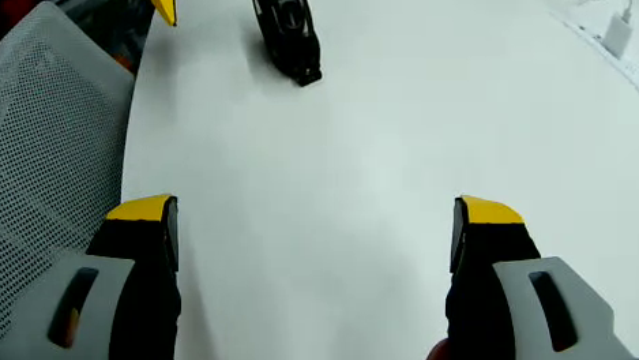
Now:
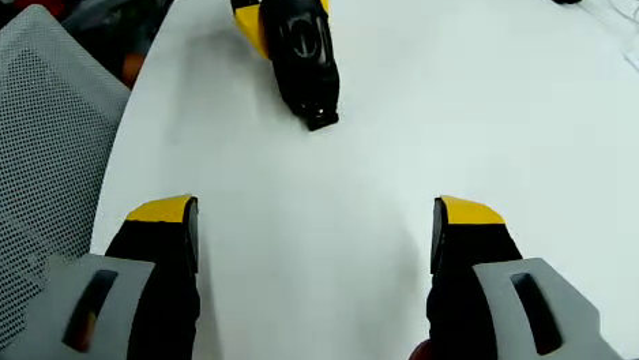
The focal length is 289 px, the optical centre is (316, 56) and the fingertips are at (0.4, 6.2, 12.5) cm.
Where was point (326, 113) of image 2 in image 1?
[312, 72]
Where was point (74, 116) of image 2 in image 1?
[87, 100]
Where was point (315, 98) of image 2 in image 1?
[303, 61]
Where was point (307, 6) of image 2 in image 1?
out of view
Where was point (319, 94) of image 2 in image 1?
[306, 57]
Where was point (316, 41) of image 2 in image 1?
[301, 16]
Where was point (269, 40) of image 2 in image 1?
[264, 19]
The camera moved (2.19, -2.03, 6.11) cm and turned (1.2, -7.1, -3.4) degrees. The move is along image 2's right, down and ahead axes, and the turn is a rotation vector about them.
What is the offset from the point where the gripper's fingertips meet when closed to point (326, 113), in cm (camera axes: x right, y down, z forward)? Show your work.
In image 1: (312, 72)
Lens distortion: small
With the camera's turn undone = (312, 72) rotated by (-1.2, 7.1, 3.4) degrees = (347, 79)
Disparity in y = 79 − 113 = -34 px
Pixels from centre = 79 − 56 = 23 px
Depth = (focal length × move down − pixels from centre × move ahead) ÷ disparity = (289 × (-2.03) − 23 × 6.11) ÷ (-34) = (-586.67 − 140.53) ÷ (-34) = -727.2 ÷ (-34) = 21.4 cm
Right of the camera = (x − centre x) × depth ÷ focal length = (326 − 316) × 21.4 ÷ 289 = 0.7 cm
Down from the camera = (y − centre y) × depth ÷ focal length = (113 − 56) × 21.4 ÷ 289 = 4.2 cm
Offset = (right, down, depth) − fingertips = (0.7, 4.2, 21.4) − (0.4, 6.2, 12.5) = (0.3, -2.0, 8.9) cm
Would the fingertips close on that exact spot? no
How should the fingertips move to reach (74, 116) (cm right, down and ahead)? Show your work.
In image 1: (87, 100)
Lens distortion: too large to triangulate
Depth by eye ≈ 21.4 cm
Right of the camera ≈ -24.8 cm
Down from the camera ≈ 6.1 cm
Offset = (right, down, depth) − fingertips = (-24.8, 6.1, 21.4) − (0.4, 6.2, 12.5) = (-25.2, -0.1, 8.9) cm
Would the fingertips close on that exact spot? no
